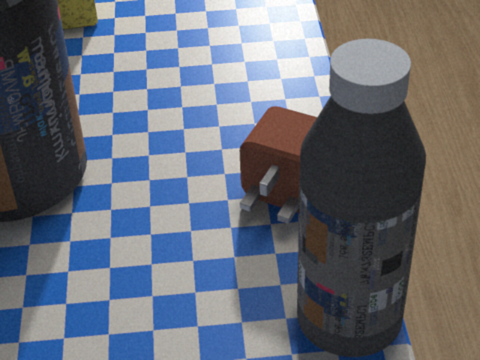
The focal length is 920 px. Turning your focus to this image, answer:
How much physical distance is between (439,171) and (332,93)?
151.4cm

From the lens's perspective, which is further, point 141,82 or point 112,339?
point 141,82

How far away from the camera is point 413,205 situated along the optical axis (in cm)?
37.3

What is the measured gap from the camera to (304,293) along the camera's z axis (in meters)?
0.42

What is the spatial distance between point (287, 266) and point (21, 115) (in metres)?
0.15

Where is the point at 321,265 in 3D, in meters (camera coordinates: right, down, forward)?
(0.035, 0.037, 0.393)

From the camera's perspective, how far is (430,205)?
1.75m

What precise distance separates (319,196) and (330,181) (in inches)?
0.45

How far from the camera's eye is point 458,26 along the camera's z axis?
2189 millimetres

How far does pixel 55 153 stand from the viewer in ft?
1.58

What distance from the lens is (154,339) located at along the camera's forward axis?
43.8cm

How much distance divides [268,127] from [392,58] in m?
0.15

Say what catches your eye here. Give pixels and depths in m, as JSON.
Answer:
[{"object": "plug", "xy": [274, 160], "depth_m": 0.477}]

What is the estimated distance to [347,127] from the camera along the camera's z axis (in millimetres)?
349

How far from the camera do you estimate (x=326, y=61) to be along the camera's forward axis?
599 mm

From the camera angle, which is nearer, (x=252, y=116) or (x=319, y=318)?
(x=319, y=318)

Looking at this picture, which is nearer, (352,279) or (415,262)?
(352,279)

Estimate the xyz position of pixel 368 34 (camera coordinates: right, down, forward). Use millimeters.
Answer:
(305, -346, 2177)
